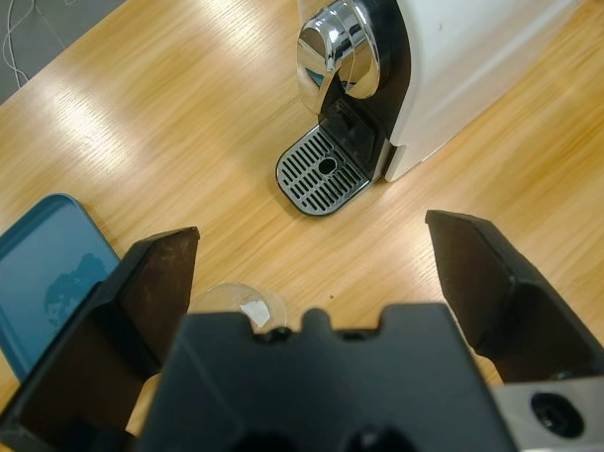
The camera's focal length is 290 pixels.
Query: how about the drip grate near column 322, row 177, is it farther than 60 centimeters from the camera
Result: Nope.
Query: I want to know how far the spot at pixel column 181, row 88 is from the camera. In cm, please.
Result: I'd estimate 37.5 centimeters.
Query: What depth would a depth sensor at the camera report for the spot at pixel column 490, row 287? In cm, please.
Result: Depth: 8.0 centimeters.
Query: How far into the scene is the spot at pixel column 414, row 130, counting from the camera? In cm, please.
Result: Roughly 20.9 centimeters.
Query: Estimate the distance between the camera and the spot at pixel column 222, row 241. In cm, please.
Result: Close to 33.2 centimeters.
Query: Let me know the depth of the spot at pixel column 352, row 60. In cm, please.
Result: Around 16.3 centimeters.
